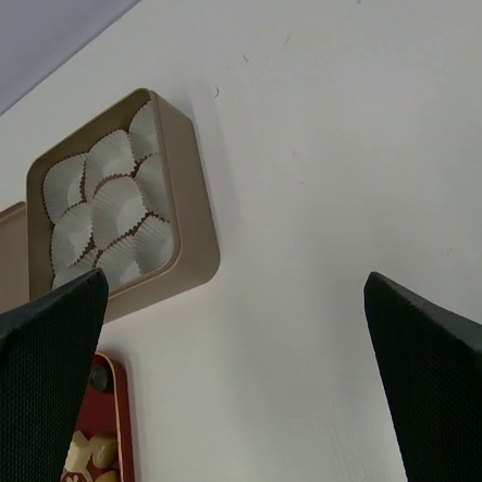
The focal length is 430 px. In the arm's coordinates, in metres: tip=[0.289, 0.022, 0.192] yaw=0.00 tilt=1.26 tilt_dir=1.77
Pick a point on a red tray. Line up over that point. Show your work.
Red tray: pixel (103, 412)
Where the gripper would land: (374, 331)
Offset right in the picture ≈ -0.255 m
Offset up in the picture ≈ -0.063 m
Picture right, in the arm's axes = (cos(yaw), sin(yaw)) = (cos(0.00), sin(0.00)) = (1.000, 0.000)
Picture up, in the arm's axes = (-sin(yaw), cos(yaw)) = (0.000, 1.000)
Move = offset right × picture right + offset up × picture up = -0.255 × (1.000, 0.000) + (-0.063) × (0.000, 1.000) = (-0.255, -0.063) m
Target = tip + move = (0.289, 0.022) + (-0.255, -0.063) = (0.034, -0.041) m
Length of the move = √((-0.255)² + (-0.063)²) = 0.263 m
Lined up before the move (within 0.02 m)? 0.263 ≥ 0.02, so no
